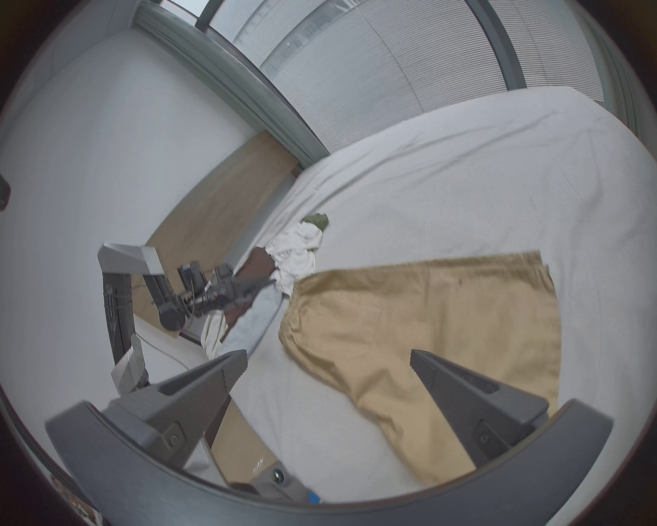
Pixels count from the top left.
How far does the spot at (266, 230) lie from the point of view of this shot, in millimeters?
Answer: 978 millimeters
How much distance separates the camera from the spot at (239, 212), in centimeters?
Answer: 101.8 centimeters
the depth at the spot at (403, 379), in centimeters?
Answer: 20.6 centimeters
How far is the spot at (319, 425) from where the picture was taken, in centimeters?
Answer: 23.0 centimeters
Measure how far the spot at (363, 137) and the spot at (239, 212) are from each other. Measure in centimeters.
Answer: 100.0 centimeters
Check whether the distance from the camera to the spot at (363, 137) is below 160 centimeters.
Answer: Yes
